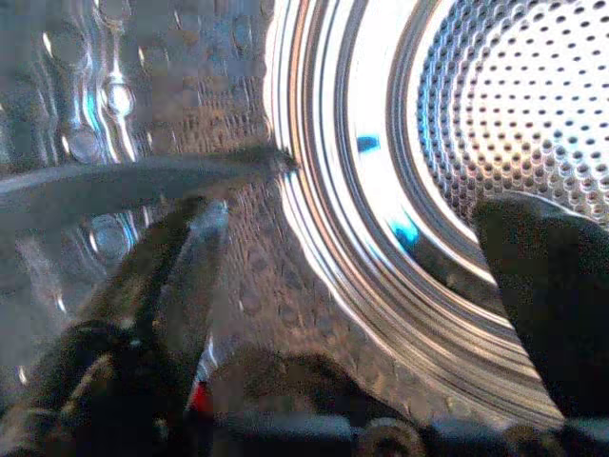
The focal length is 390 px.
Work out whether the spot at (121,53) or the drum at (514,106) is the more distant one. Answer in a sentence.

The more distant is the drum at (514,106).

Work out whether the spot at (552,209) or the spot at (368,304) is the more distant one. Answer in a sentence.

The more distant is the spot at (368,304).

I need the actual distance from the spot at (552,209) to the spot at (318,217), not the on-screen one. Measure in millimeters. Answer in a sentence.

It comes to 374 millimeters.

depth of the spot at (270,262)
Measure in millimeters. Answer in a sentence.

It's 438 millimeters away.

